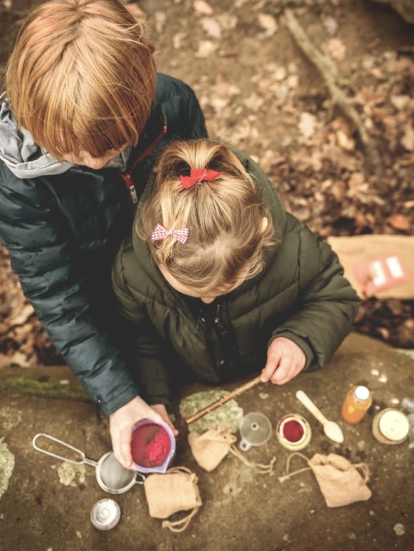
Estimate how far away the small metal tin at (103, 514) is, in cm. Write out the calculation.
Edges: (105, 498), (105, 530)
Real size: about 16.1 cm
Size in the image = 530 - 498 = 32 px
Focal length: about 410 px
Depth = focal length * real size / size in the image = 410 * 16.1 / 32 = 206.3 cm
